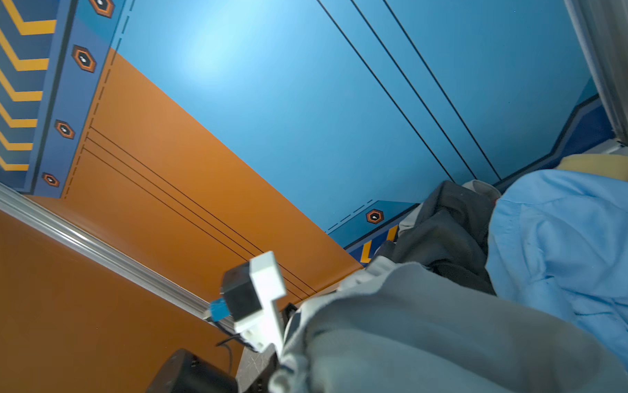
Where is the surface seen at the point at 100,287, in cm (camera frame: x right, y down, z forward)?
(-68.1, 27.1, 72.9)

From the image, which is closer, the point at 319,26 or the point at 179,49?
the point at 319,26

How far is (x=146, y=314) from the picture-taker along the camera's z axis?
78.2 cm

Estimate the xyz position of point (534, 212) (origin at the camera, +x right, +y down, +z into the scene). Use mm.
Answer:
(281, 18, 302)

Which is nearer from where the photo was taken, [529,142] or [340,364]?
[340,364]

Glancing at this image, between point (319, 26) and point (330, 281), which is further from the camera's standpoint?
point (330, 281)

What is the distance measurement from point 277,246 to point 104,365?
576 mm

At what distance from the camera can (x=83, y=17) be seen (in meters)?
0.407

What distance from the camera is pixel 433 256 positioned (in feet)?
1.177

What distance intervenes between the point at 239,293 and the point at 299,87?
0.380 m

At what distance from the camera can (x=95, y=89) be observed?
1.574 feet

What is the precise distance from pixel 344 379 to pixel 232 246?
2.288ft

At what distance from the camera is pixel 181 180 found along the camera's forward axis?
0.596 m

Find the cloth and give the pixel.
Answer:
[433, 331]

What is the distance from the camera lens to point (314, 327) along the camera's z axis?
9.2 cm

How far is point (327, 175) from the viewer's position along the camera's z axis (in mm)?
548

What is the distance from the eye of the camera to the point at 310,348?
0.084 metres

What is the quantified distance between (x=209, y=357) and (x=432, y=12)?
3.669ft
